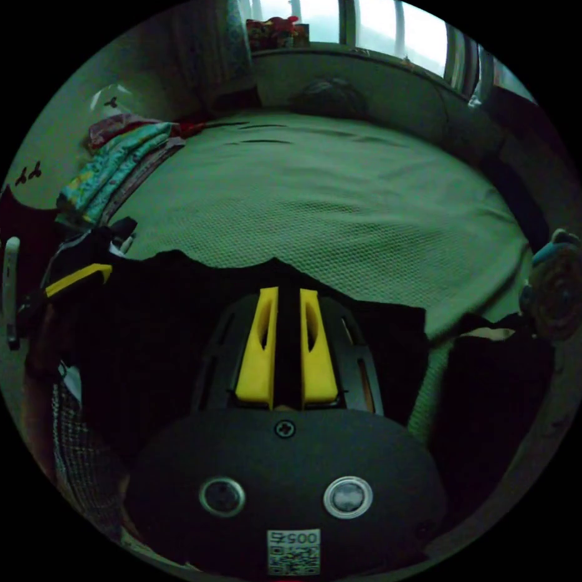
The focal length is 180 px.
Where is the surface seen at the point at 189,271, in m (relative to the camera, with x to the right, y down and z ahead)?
(-0.161, -0.033, 0.252)

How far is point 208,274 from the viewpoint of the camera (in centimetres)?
25.2

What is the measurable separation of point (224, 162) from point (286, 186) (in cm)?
26.4

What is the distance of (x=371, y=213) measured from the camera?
1.002 feet

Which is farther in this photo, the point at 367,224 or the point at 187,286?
the point at 367,224

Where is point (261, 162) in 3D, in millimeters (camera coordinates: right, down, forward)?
(-82, -360, 414)

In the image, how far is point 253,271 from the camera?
0.833 feet

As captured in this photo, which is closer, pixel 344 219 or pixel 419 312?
pixel 419 312

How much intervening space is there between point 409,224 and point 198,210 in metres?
0.440

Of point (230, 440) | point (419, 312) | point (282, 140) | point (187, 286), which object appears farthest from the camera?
point (282, 140)

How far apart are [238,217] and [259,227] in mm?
55

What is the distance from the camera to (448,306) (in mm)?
211

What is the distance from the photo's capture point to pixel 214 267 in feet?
0.860

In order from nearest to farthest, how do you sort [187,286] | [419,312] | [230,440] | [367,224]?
[230,440] → [419,312] → [187,286] → [367,224]

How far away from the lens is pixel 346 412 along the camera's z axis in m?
0.047

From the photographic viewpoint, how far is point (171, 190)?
1.293ft

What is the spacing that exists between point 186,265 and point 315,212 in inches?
9.66

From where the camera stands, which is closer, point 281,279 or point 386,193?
point 281,279

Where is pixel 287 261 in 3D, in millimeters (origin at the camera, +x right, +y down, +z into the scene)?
(-5, -45, 263)

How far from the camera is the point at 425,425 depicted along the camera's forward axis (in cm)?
15.5

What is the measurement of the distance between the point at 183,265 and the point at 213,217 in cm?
12.2

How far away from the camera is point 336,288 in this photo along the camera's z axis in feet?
0.805

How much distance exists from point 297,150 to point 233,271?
1.520 ft
